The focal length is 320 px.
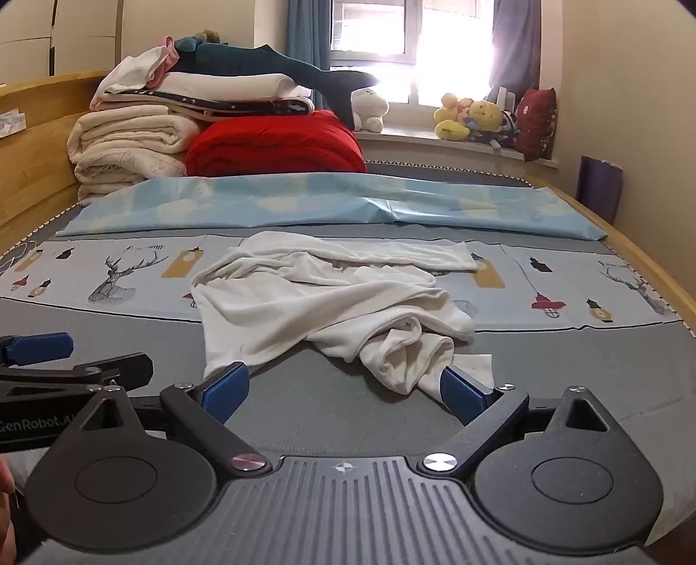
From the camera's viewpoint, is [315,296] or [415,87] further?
[415,87]

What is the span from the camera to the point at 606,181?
992 mm

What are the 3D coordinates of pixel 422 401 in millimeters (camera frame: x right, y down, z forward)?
(86, 123, 345)

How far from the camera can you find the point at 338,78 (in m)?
0.912

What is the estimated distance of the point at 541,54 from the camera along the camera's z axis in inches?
44.27

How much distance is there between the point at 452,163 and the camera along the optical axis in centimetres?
132.7

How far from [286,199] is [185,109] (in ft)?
1.749

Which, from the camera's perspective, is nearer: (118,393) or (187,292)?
(118,393)

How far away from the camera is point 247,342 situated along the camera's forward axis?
15.86 inches

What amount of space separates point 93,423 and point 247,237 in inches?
27.18

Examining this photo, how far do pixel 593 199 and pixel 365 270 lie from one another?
1.191 m

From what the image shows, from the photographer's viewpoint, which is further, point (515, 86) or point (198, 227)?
point (515, 86)

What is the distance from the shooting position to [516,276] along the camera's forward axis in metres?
0.585

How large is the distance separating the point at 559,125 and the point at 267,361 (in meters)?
1.567

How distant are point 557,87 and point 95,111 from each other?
6.439 ft

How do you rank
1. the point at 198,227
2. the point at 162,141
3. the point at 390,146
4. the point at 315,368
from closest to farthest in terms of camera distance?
the point at 315,368
the point at 198,227
the point at 162,141
the point at 390,146

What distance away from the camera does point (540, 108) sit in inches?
43.91

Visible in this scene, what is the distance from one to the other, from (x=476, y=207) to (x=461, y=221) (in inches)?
5.79

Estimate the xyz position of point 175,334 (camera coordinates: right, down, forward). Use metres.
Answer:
(-0.251, 0.062, 0.428)

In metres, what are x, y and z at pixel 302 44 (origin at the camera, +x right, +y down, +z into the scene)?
(-0.258, -1.442, 1.482)

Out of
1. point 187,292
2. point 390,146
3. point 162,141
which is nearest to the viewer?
point 187,292

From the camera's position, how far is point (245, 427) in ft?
1.011

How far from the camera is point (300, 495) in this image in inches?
1.90
